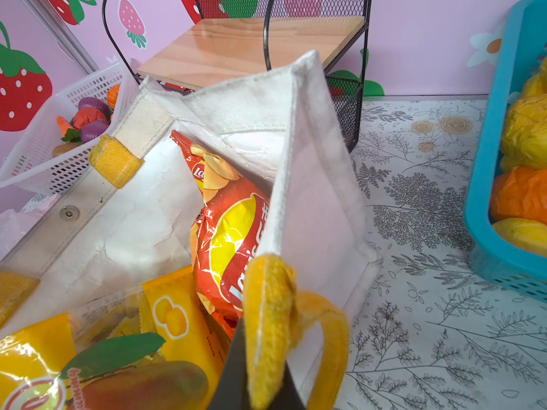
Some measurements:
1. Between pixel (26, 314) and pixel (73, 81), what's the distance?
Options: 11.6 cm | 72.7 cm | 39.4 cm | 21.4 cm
72.7 cm
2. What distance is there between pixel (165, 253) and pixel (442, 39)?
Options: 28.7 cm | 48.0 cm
48.0 cm
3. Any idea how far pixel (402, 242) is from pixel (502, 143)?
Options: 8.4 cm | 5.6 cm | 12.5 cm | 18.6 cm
12.5 cm
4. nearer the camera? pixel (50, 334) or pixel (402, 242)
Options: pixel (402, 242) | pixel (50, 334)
pixel (50, 334)
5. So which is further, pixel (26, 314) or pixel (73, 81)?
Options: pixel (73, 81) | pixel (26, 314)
pixel (73, 81)
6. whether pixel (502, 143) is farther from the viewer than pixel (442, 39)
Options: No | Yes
No
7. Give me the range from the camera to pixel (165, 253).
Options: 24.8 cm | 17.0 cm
24.8 cm
